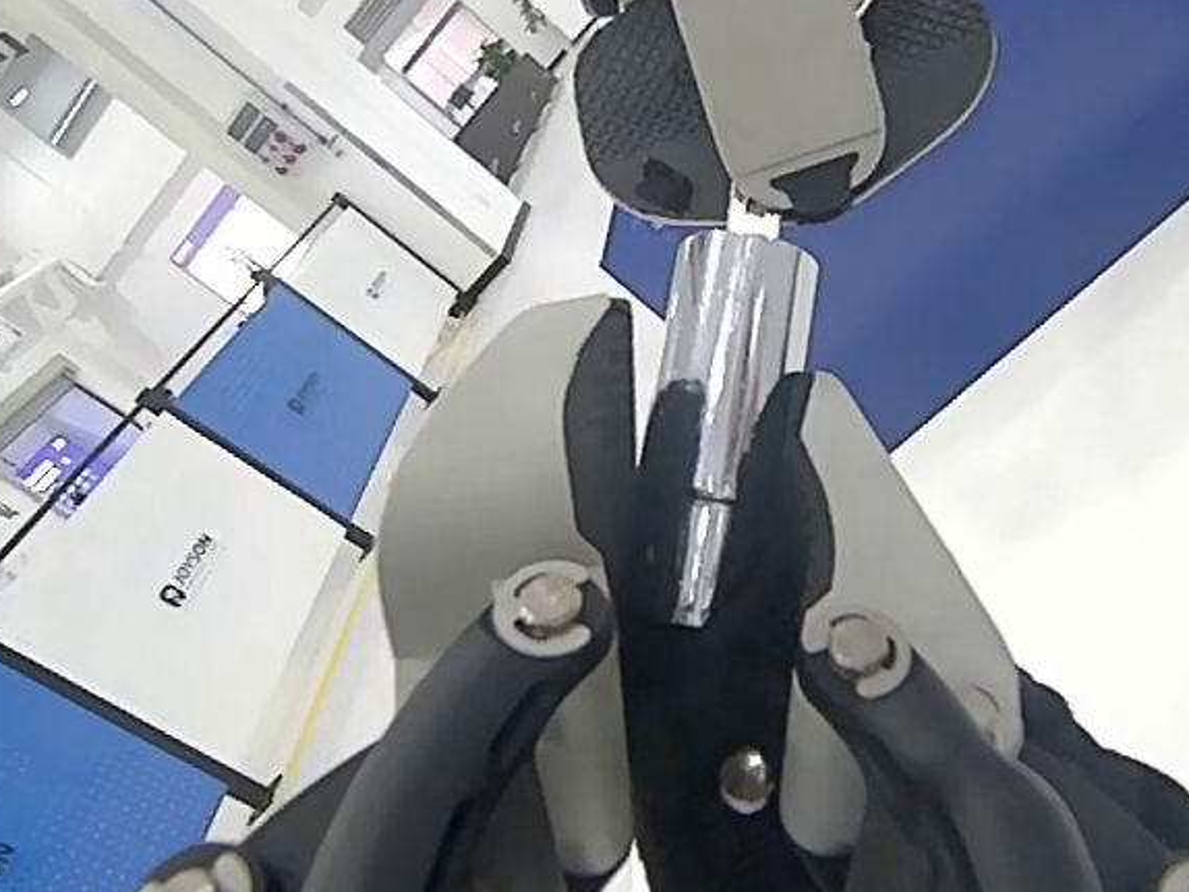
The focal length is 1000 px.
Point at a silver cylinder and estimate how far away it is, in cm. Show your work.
Pixel: (740, 290)
Opposite edges: (695, 623), (754, 215)
Span in pixels = √((754 - 695)² + (623 - 215)²) = 412 px
True span ≈ 5.3 cm
Depth = focal length × true span / span in pixels = 1000 × 5.3 / 412 = 12.9 cm
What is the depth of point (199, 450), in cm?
433.9
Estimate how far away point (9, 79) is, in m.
5.423
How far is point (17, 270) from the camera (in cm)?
596.3
